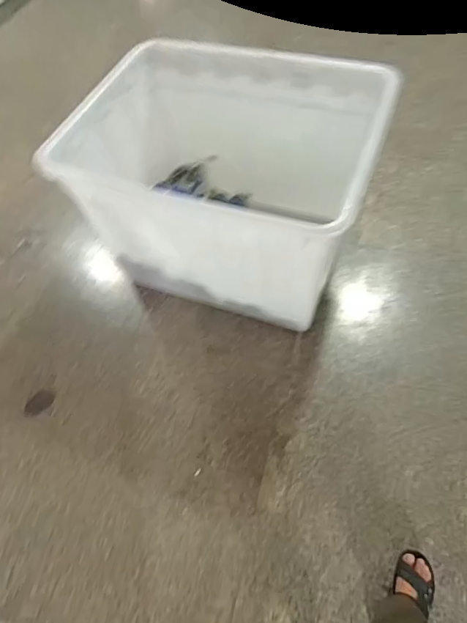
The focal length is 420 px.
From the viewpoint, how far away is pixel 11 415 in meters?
1.574

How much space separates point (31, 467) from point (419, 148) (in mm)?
2178

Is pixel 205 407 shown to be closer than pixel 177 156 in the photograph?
Yes

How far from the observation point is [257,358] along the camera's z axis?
1575 millimetres

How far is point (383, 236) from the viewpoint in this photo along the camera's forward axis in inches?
74.02

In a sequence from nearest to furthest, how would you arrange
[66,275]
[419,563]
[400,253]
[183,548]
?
[419,563]
[183,548]
[400,253]
[66,275]

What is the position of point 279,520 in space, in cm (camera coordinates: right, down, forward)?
(14.0, 63.9, 129.6)

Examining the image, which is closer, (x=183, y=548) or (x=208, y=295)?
(x=183, y=548)

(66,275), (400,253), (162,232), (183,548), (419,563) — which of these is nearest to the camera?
(419,563)

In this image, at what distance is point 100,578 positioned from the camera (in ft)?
4.169

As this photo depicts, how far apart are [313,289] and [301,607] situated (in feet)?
2.997

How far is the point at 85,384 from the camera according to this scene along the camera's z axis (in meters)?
1.593

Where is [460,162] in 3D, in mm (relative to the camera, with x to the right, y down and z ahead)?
(1048, -687, 1952)

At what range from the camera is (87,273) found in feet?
6.303

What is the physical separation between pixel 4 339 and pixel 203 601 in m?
1.274

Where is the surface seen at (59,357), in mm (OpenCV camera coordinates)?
(-688, 181, 1677)

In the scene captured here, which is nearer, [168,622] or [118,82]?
[168,622]

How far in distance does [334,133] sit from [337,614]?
5.125 feet

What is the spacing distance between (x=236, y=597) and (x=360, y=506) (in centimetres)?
44.9

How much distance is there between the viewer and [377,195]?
6.671ft

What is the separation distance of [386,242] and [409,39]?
52.92 inches

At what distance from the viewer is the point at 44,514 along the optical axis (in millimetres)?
1385

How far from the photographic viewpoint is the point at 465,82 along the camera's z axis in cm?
222.9
